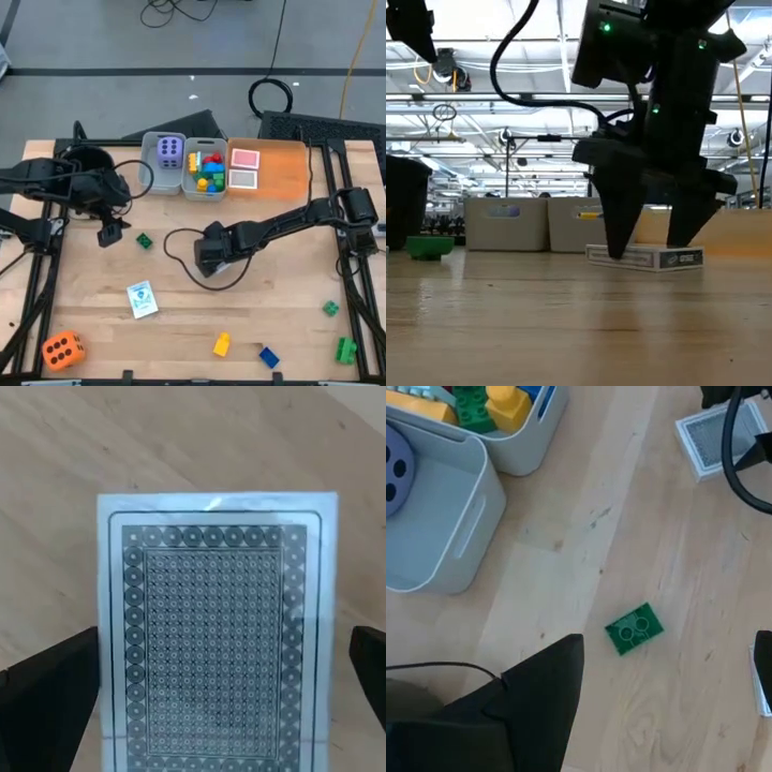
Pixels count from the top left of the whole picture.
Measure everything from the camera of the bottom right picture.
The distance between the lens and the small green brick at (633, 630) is 320mm.
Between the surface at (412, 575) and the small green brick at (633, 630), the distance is 222mm.
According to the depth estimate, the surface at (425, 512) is 379mm from the camera.
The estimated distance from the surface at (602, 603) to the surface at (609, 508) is 99mm.
